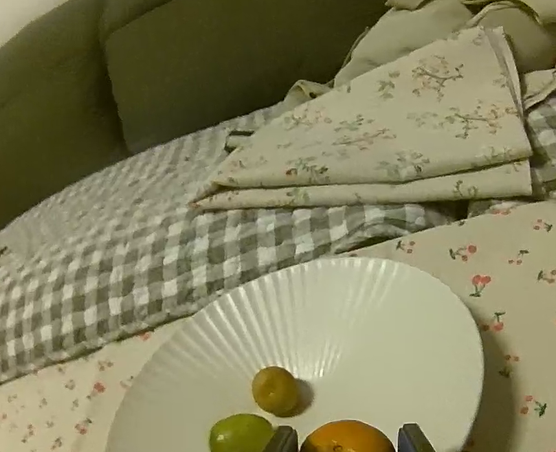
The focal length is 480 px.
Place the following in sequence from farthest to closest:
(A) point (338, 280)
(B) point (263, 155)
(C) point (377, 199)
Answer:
(B) point (263, 155)
(C) point (377, 199)
(A) point (338, 280)

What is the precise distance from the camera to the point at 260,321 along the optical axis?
0.31 metres

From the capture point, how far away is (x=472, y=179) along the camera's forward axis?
0.34 meters

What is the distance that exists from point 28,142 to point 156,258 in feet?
2.42

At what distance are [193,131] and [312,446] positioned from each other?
2.649 ft

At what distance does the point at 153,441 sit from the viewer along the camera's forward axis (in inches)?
10.01

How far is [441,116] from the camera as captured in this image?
0.42 metres

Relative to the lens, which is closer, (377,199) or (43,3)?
(377,199)

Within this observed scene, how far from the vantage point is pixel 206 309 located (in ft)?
1.07

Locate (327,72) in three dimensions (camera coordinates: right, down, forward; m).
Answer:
(0.074, -0.259, 0.780)

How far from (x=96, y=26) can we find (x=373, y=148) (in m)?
0.81

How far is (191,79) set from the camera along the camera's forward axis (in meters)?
0.86

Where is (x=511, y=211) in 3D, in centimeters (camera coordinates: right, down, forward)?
(16.0, -1.5, 30.8)

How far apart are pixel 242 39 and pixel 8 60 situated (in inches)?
24.42

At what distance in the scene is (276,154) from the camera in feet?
1.52

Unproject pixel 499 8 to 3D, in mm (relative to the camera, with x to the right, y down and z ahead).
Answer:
(212, -235, 425)

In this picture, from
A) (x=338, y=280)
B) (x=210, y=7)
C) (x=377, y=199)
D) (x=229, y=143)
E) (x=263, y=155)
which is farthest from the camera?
(x=210, y=7)

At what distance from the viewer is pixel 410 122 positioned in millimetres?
447

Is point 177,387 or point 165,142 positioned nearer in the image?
point 177,387

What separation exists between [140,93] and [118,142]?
0.382ft

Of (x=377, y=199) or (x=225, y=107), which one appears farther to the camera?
(x=225, y=107)

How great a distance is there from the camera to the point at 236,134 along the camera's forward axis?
0.64 m

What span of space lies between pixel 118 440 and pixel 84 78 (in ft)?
2.87
